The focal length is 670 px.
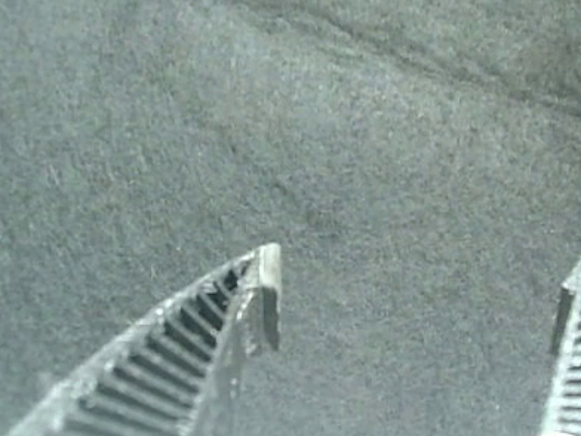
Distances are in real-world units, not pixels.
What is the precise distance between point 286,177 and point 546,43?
0.104 meters

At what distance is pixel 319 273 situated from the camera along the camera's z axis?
0.190 metres

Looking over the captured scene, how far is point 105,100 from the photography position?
0.212m

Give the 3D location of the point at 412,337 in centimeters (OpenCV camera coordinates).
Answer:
(3.3, 3.2, 18.2)

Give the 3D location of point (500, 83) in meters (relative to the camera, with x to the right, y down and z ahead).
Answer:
(0.070, -0.045, 0.217)

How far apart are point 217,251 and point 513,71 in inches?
4.55

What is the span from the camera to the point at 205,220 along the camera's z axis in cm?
19.7

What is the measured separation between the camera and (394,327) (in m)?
0.183

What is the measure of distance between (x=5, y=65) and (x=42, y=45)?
0.013 metres

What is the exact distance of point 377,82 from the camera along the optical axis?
213 millimetres

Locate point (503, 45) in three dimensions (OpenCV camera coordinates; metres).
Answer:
(0.073, -0.059, 0.223)

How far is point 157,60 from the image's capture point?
0.218 metres

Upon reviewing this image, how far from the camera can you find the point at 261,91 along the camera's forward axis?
213 mm

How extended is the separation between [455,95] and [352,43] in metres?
0.038

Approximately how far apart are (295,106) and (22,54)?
0.294ft

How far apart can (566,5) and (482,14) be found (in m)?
0.032

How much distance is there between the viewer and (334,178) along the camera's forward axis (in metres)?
0.202

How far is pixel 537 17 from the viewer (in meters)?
0.228
